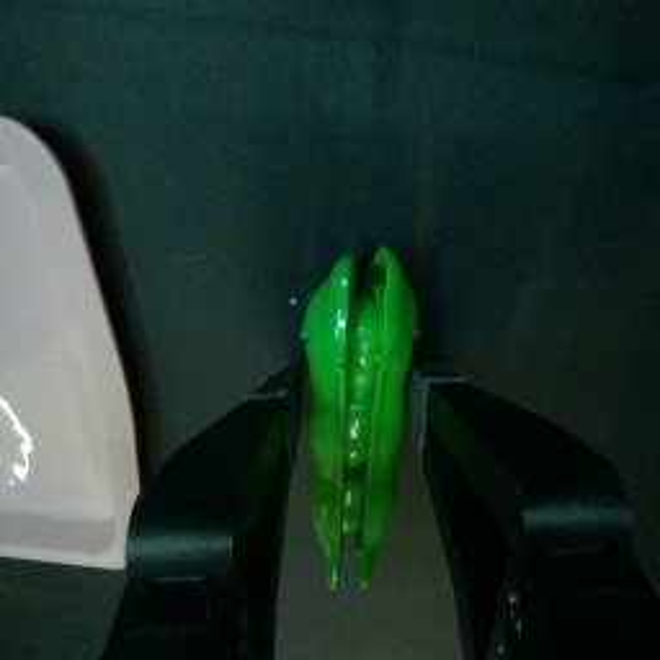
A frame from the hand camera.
Q: Which is closer to the camera if you compare the tan board @ (52, 390) and the pea @ (357, 426)?
A: The pea.
Q: What's the camera depth reading for the point at (485, 274)? (Unit: cm)
A: 13.3 cm.
Q: Can you tell me whether the point at (6, 434) or the point at (34, 94) is closer to the camera?
A: The point at (34, 94).
Q: hey which is further back, the point at (246, 264) or the point at (333, 78)
A: The point at (246, 264).
Q: Can you tell me whether the point at (50, 63) or the point at (601, 444) is closer to the camera?
A: The point at (50, 63).
Q: Tell me the distance between the tan board @ (52, 390) and the pea @ (357, 426). (Unit: cm)
A: 12.0 cm.
